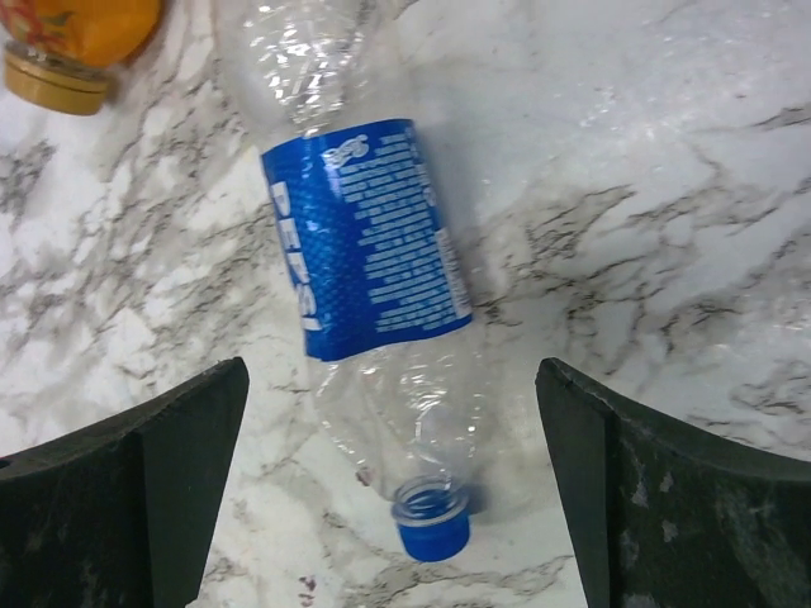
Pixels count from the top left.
grip width for the cap at (428, 512)	30 millimetres
lens-to-bottle at (313, 72) distance	212 millimetres
